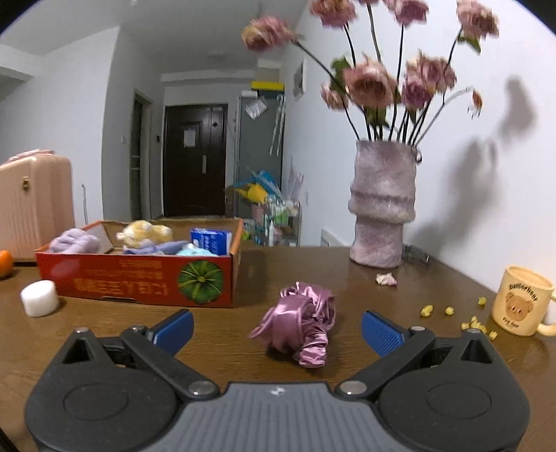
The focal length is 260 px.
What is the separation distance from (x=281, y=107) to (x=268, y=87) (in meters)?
0.36

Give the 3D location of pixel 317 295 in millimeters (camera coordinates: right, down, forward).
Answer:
(40, 47, 265)

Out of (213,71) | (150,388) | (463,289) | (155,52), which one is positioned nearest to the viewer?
(150,388)

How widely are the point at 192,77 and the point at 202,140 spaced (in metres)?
1.23

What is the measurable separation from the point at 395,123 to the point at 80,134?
9.631 feet

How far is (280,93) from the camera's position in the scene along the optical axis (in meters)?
2.68

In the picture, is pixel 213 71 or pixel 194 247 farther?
pixel 213 71

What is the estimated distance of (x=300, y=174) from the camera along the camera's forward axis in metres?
2.07

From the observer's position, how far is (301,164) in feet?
6.58

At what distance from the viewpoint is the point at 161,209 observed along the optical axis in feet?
14.72

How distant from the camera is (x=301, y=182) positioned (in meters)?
2.04

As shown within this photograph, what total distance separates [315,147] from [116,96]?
2441 mm

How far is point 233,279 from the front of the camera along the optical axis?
31.7 cm

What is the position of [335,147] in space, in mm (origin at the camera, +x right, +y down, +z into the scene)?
(300, -547, 1276)

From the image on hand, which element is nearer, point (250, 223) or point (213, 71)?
point (250, 223)

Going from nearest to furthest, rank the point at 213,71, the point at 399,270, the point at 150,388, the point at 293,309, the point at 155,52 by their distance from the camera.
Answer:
the point at 150,388 → the point at 293,309 → the point at 399,270 → the point at 155,52 → the point at 213,71

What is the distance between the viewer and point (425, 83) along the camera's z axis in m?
0.29

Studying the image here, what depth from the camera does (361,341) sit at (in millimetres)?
261

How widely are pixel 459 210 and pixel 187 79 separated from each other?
4742 mm

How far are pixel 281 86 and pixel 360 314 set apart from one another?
3.17 metres

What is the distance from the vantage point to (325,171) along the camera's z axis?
4.812 ft

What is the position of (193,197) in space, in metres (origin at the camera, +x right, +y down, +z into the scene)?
(-1.579, -0.990, 4.552)

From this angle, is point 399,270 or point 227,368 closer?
point 227,368
